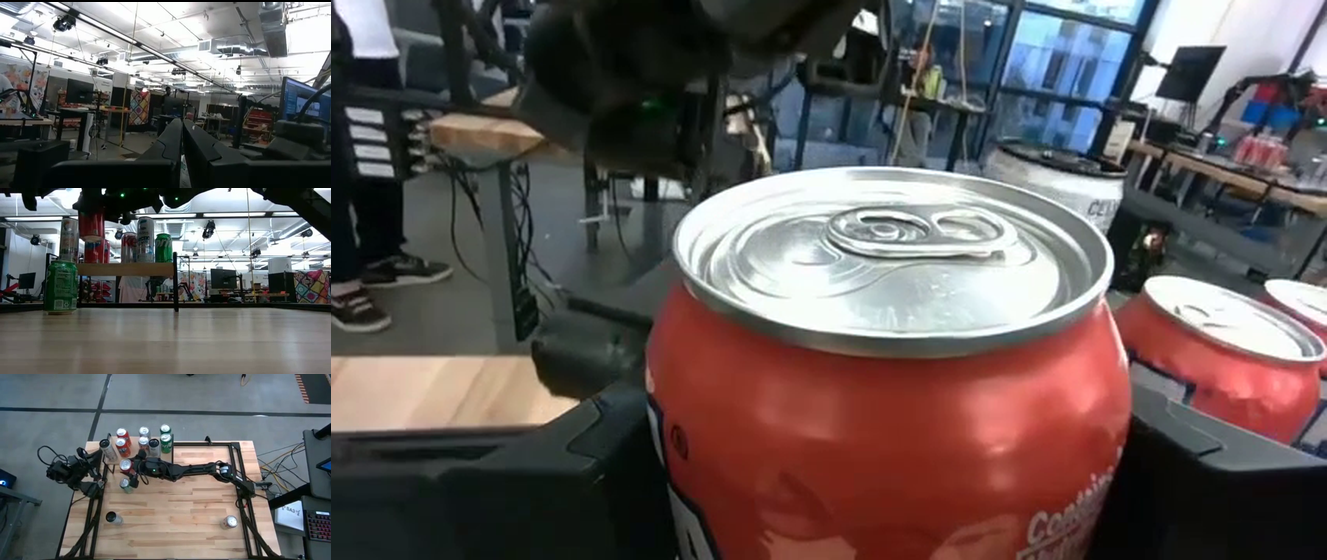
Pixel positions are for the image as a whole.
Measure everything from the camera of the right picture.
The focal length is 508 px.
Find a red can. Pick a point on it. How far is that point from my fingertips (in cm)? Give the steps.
Where the fingertips would meet: at (875, 359), depth ≈ 10.9 cm
Red can: at (886, 388), depth ≈ 5.9 cm
Forward = object depth - fingertip depth = 5.9 - 10.9 = -5.0 cm
Right of the fingertips ≈ -0.4 cm
Down from the fingertips ≈ -0.5 cm
Distance = √(forward² + right² + down²) = √((-5.0)² + (-0.4)² + (-0.5)²) = 5.0 cm
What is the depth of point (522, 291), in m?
1.398
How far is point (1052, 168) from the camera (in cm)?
19.6
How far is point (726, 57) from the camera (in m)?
0.191
